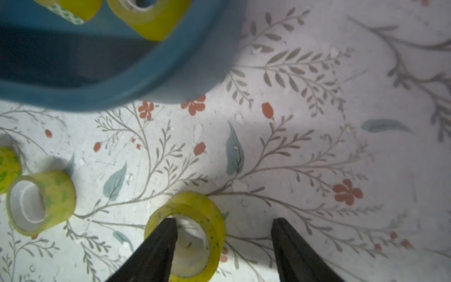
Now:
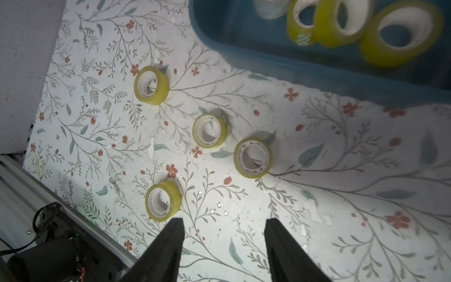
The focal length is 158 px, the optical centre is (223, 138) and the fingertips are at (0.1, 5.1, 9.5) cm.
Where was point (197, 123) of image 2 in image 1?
out of view
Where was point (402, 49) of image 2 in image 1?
[148, 10]
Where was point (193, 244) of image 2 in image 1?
out of view
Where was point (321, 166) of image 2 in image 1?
[128, 196]
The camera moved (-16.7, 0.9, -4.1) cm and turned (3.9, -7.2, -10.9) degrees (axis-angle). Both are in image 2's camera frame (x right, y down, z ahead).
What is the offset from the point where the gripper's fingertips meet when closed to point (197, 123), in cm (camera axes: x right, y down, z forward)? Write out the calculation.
Same point in image 1: out of view, so can't triangulate
Depth ≈ 19.7 cm
Right of the camera ≈ -3.2 cm
Down from the camera ≈ -1.7 cm
From the fingertips = (right, down, depth) − fingertips = (-3.2, -1.7, 19.7) − (0.1, 5.1, 9.5) = (-3.3, -6.8, 10.2) cm
Between the fingers? no
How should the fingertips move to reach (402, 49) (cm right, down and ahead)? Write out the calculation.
Same point in image 1: (148, 10)
Lens distortion: small
Without the rotation = (148, 10) rotated by (-3.9, 7.2, 10.9) degrees = (196, 23)
Disparity in x = 196 − 402 = -206 px
Pixels from centre = 196 − 223 = -27 px
Depth = (focal length × move right − pixels from centre × move ahead) / disparity = (158 × (-16.7) − (-27) × (-4.1)) / (-206) = (-2638.6 − 110.7) / (-206) = -2749.3 / (-206) = 13.3 cm
Right of the camera ≈ 15.1 cm
Down from the camera ≈ -7.0 cm
From the fingertips = (right, down, depth) − fingertips = (15.1, -7.0, 13.3) − (0.1, 5.1, 9.5) = (15.0, -12.1, 3.8) cm
Between the fingers? no
